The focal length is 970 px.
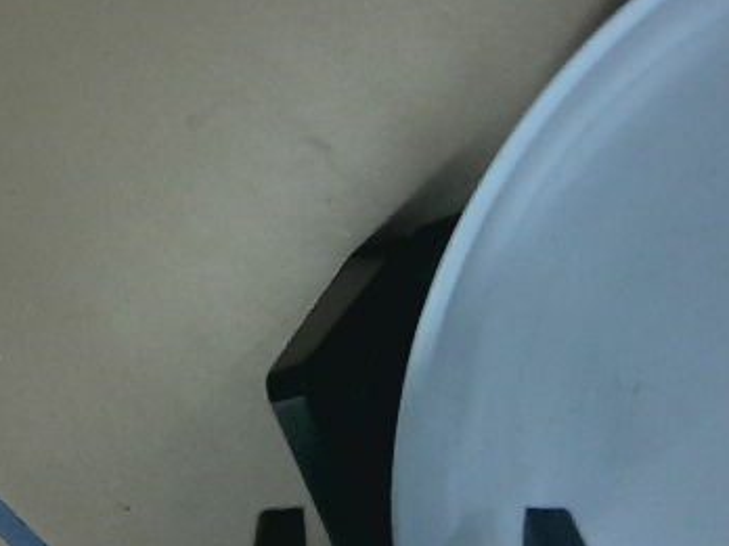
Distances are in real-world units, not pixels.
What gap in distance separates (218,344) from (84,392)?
42 millimetres

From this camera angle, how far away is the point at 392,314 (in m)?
0.198

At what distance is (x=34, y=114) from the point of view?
0.239m

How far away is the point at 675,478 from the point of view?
20.5 centimetres

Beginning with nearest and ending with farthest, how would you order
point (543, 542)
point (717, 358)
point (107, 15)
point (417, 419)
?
point (543, 542)
point (417, 419)
point (717, 358)
point (107, 15)

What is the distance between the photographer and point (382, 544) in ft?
0.576

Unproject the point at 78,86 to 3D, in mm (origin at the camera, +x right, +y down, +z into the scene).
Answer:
(-70, -46, 235)

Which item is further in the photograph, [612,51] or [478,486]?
[478,486]

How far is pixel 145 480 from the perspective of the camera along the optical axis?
0.265 meters

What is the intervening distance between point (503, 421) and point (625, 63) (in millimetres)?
72

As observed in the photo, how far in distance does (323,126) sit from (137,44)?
4.9 cm

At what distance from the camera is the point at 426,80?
0.720ft

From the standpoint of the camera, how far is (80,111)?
0.236 m

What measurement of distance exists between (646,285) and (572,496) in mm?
45

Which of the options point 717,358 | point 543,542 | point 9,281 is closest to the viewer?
point 543,542

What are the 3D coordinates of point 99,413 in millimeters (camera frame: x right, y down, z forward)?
(-71, 38, 262)

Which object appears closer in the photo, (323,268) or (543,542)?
(543,542)

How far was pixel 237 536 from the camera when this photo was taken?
265 mm

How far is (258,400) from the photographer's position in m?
0.252

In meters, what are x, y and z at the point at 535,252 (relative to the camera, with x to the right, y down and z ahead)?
(0.032, -0.004, 0.184)

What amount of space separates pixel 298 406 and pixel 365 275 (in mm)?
53

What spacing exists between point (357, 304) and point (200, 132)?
6.8 centimetres

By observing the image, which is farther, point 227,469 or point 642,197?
point 227,469
